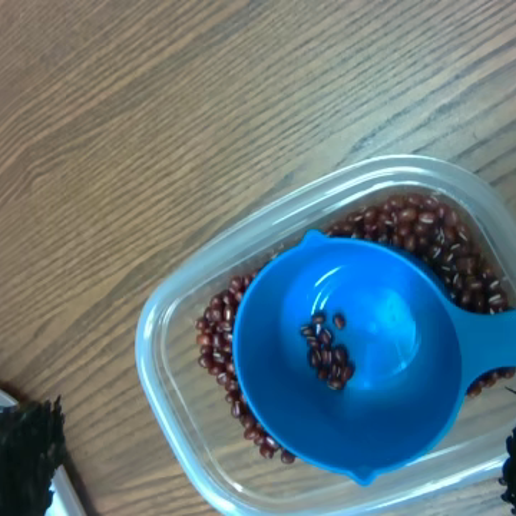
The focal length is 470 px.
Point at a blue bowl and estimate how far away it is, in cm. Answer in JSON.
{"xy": [360, 429], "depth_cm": 19.2}
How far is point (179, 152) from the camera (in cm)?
26.0
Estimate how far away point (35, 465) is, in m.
0.086
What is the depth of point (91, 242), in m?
0.287
